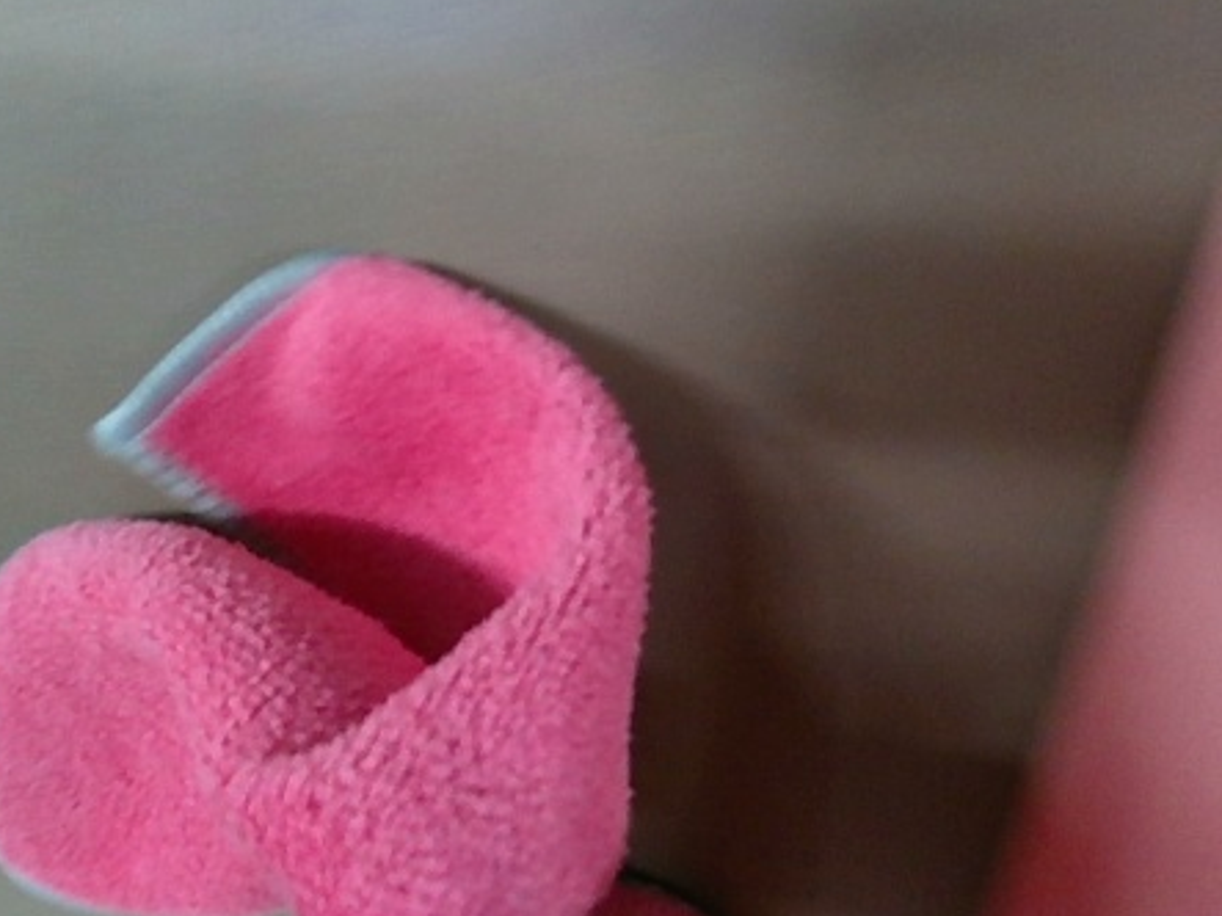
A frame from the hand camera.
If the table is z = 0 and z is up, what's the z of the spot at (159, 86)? 0 mm.
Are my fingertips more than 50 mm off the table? No.
